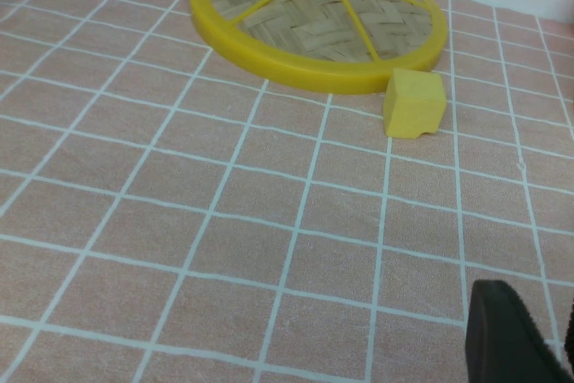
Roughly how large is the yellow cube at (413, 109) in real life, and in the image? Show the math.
Real size ≈ 4.7 cm
Opposite edges: (411, 138), (418, 71)
Size in the image = sqrt((418 - 411)^2 + (138 - 71)^2) = 67 px
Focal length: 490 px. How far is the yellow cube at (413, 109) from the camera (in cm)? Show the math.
Depth = focal length * real size / size in the image = 490 * 4.7 / 67 = 34.4 cm
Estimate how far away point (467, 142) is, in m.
0.36
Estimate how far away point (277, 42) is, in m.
0.36
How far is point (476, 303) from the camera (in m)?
0.11
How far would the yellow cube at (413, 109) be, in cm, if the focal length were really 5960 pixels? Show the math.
Depth = focal length * real size / size in the image = 5960 * 4.7 / 67 = 418.1 cm
